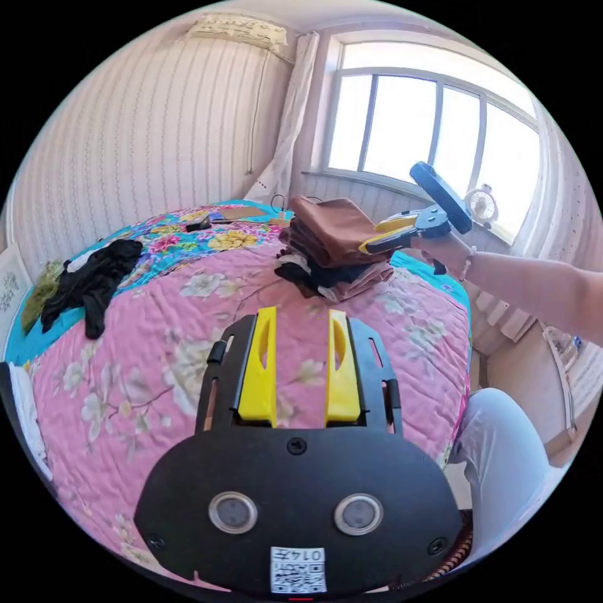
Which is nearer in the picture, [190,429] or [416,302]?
[190,429]

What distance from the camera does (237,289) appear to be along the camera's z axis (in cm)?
44.5

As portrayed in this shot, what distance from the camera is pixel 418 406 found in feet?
0.857

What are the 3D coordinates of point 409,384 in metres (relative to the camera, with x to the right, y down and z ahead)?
(0.213, 0.154, 0.294)

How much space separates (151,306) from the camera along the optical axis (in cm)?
35.3

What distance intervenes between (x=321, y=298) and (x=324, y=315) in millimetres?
63

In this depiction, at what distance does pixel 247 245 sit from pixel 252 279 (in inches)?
10.28

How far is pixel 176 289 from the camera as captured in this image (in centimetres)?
41.4

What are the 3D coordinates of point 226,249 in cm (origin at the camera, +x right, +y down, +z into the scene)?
(-29.9, -22.9, 62.8)

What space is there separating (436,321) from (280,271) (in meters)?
0.513

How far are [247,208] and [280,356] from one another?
1.178 m

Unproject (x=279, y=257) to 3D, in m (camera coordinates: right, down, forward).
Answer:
(-0.078, -0.167, 0.564)

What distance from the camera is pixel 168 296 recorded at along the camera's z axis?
15.28 inches

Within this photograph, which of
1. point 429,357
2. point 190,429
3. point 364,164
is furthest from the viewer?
point 364,164

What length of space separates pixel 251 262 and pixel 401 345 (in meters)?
0.505

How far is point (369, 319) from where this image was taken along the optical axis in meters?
0.423

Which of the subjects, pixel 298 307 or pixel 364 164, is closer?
pixel 298 307

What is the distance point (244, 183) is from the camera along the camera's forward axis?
1.419m

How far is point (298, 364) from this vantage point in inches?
12.26

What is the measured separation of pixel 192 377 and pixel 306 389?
0.205m

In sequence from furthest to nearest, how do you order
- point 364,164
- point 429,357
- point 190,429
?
point 364,164
point 429,357
point 190,429

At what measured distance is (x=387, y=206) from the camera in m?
1.172

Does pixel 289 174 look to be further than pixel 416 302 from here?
Yes
